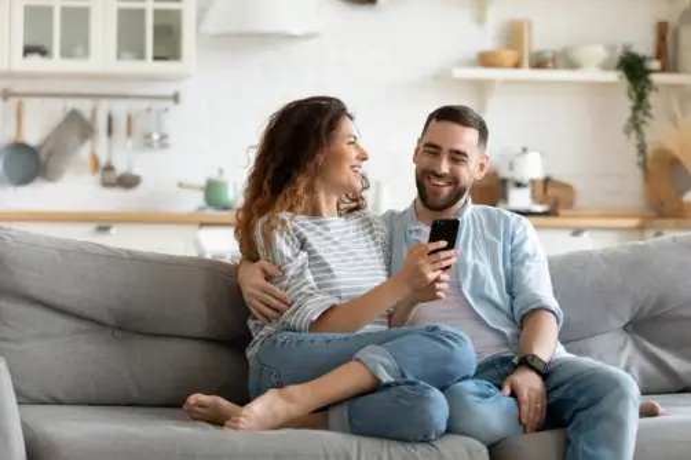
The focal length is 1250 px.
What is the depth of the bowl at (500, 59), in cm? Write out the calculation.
Opposite edges: (477, 58), (519, 58)
True size parallel to the image plane ≈ 19.8 cm
Apparent size = 519 - 477 = 42 px
Distance = focal length × true size / apparent size = 1250 × 19.8 / 42 = 589.3 cm
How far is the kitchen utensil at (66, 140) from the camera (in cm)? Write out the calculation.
Opposite edges: (84, 116), (40, 175)
True size parallel to the image plane ≈ 34.9 cm
Apparent size = √((84 - 40)² + (175 - 116)²) = 74 px
Distance = focal length × true size / apparent size = 1250 × 34.9 / 74 = 589.5 cm
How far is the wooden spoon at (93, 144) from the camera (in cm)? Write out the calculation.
Opposite edges: (94, 105), (94, 174)
True size parallel to the image plane ≈ 33.0 cm
Apparent size = 174 - 105 = 69 px
Distance = focal length × true size / apparent size = 1250 × 33.0 / 69 = 597.8 cm
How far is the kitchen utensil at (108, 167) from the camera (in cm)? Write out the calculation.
Opposite edges: (109, 111), (108, 187)
True size parallel to the image plane ≈ 35.8 cm
Apparent size = √((109 - 108)² + (187 - 111)²) = 76 px
Distance = focal length × true size / apparent size = 1250 × 35.8 / 76 = 588.8 cm
